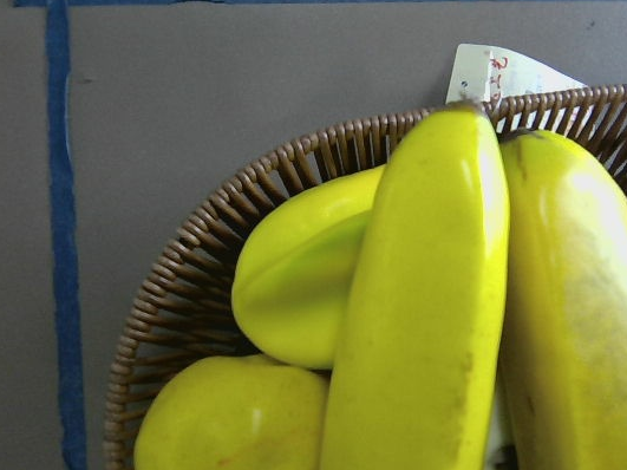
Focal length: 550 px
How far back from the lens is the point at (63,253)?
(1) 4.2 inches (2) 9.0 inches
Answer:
2
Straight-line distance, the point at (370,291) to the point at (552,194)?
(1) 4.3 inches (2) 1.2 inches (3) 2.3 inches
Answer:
3
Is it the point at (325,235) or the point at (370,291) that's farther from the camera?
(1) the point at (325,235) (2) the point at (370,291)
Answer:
1
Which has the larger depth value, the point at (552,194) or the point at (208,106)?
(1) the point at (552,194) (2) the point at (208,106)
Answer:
2
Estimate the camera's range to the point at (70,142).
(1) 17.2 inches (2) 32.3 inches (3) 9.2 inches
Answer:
3
